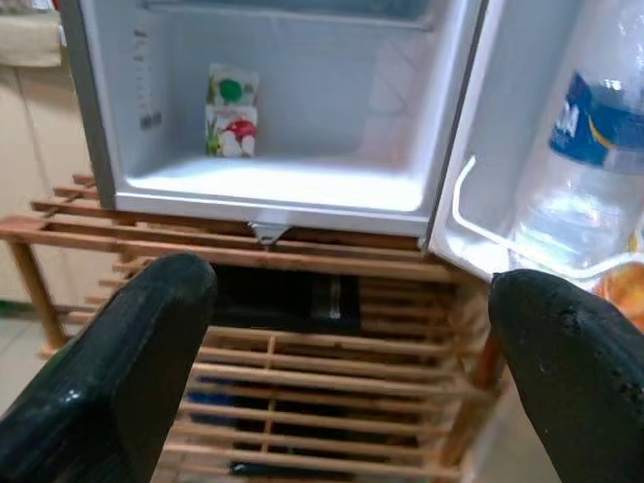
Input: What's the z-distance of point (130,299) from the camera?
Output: Approximately 7.1 cm
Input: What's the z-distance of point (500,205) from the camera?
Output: Approximately 35.4 cm
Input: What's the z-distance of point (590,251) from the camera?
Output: Approximately 25.8 cm
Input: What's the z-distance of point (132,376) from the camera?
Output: Approximately 6.2 cm
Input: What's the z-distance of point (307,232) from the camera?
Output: Approximately 50.1 cm
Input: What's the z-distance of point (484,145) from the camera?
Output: Approximately 31.9 cm
